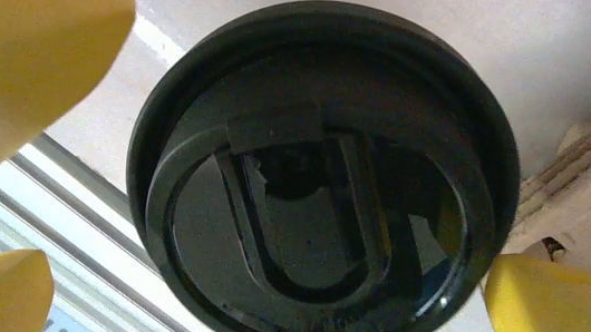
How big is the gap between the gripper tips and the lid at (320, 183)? About 2.8 cm from the lid at (320, 183).
